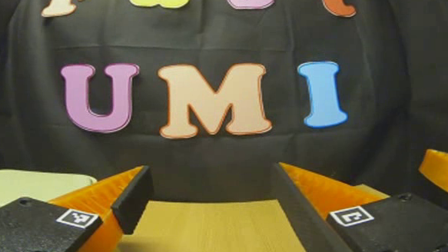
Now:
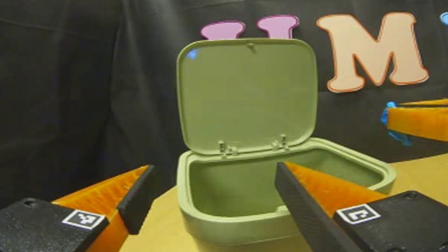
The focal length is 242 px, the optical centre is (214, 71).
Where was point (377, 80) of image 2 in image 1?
[212, 129]
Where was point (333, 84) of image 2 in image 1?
[165, 131]
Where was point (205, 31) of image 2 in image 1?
[64, 71]
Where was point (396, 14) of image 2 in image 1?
[244, 65]
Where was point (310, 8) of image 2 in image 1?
[156, 57]
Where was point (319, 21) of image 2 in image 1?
[160, 71]
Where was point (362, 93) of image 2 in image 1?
[196, 140]
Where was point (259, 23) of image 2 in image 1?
[106, 69]
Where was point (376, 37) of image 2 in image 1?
[216, 88]
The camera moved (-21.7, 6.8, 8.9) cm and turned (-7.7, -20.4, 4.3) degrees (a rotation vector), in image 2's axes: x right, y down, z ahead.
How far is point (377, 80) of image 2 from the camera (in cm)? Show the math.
Match in image 1: (212, 129)
Lens distortion: too large to triangulate
Depth ≈ 59.0 cm
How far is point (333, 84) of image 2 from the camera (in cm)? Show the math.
Match in image 1: (165, 131)
Lens distortion: too large to triangulate
Depth ≈ 64.6 cm
